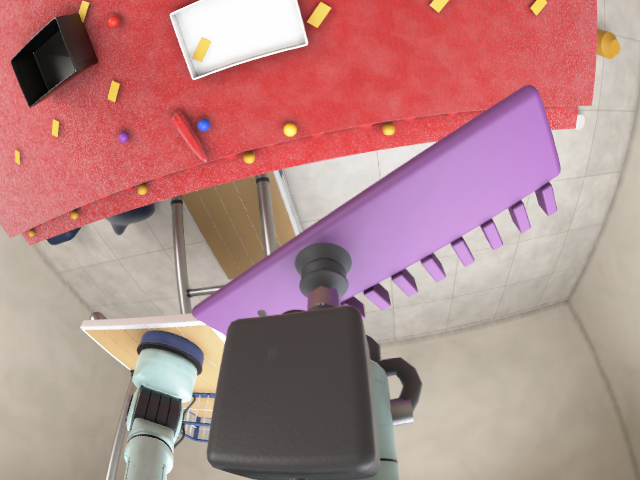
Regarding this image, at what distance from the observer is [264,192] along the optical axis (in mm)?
1187

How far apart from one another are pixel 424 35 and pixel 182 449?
301.7 cm

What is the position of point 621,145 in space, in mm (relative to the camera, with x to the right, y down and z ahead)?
(1920, -602, 1229)

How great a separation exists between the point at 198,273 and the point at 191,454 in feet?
5.273

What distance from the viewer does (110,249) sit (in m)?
1.785

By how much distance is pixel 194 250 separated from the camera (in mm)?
1788

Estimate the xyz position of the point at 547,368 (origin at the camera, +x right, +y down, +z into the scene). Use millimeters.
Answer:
(1843, 1041, 1877)

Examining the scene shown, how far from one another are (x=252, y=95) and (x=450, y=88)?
15.14 inches

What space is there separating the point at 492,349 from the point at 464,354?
252mm

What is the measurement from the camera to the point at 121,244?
69.09 inches

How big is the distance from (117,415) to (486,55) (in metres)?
3.542

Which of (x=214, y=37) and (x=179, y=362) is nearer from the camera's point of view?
(x=214, y=37)

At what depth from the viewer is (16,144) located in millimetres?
536

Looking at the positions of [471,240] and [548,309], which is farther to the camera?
[548,309]

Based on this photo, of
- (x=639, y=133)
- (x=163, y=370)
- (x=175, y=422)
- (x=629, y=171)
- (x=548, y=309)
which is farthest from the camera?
(x=548, y=309)

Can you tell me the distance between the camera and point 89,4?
363mm

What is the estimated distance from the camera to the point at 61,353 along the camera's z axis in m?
1.817

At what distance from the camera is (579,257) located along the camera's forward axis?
187.3cm

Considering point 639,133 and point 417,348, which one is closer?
point 639,133

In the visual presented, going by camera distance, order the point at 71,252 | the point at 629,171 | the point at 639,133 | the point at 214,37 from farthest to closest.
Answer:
the point at 71,252 → the point at 629,171 → the point at 639,133 → the point at 214,37

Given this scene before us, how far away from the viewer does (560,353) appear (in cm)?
191.9

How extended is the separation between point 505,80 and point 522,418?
231.4 cm

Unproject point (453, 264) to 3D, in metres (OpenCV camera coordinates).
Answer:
(0.869, 0.159, 1.881)
